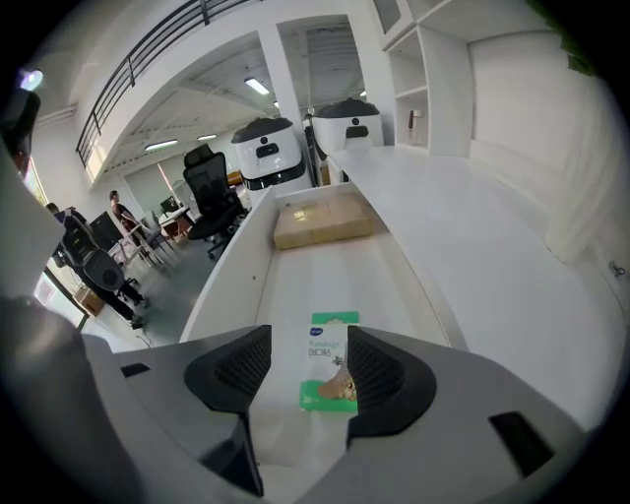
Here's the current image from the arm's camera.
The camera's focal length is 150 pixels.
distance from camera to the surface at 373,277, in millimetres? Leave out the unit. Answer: 247
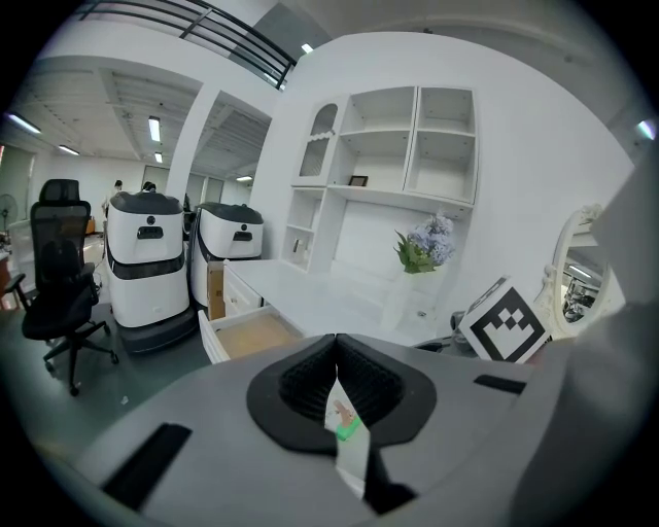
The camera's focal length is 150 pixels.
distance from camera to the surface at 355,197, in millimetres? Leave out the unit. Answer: 873
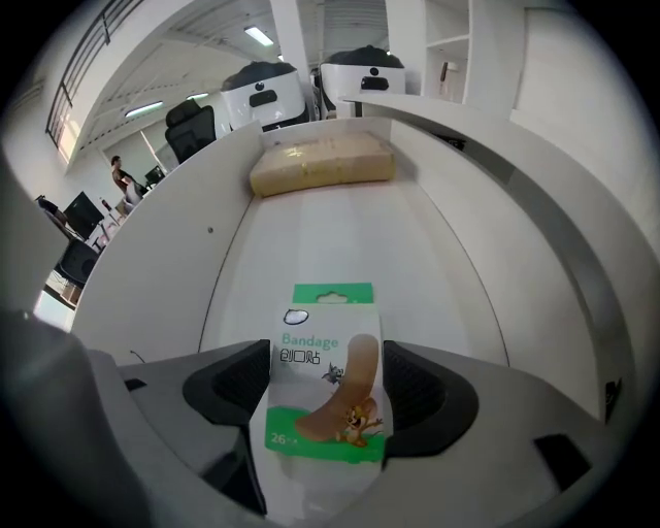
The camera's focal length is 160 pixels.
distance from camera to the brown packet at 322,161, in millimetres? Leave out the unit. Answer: 199
